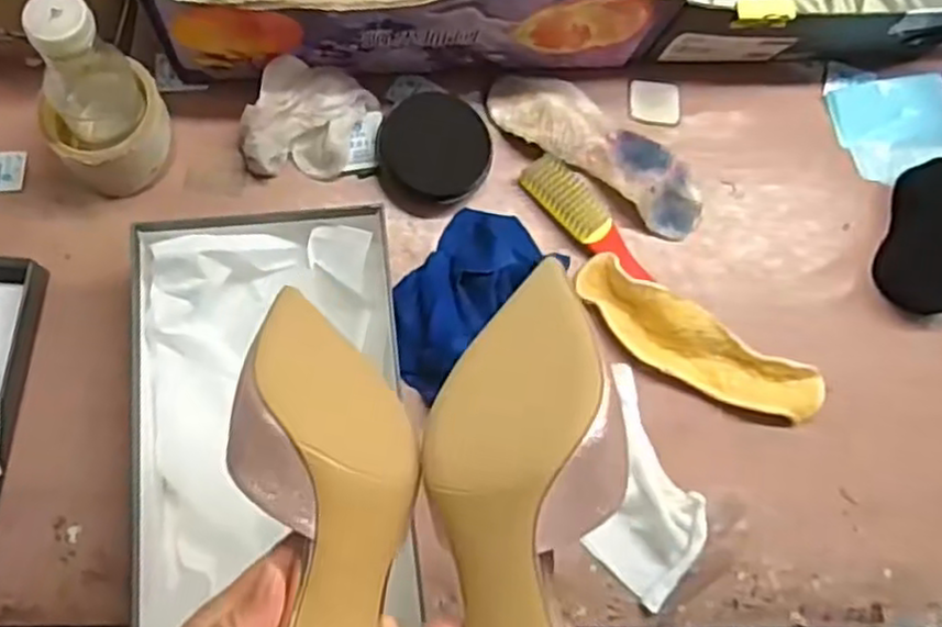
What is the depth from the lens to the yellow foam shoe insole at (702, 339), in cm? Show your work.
Opposite edges: (574, 278), (817, 413)
True span across the view ≈ 20.9 cm
Span in the image = √((817 − 574)² + (413 − 278)²) = 278 px
Focal length ≈ 790 px
Distance = focal length × true span ÷ span in the image = 790 × 20.9 ÷ 278 = 59.4 cm
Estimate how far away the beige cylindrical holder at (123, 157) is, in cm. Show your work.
Opposite edges: (127, 59), (168, 165)
True span across the view ≈ 8.8 cm
Span in the image = √((168 − 127)² + (165 − 59)²) = 114 px
Distance = focal length × true span ÷ span in the image = 790 × 8.8 ÷ 114 = 61.0 cm
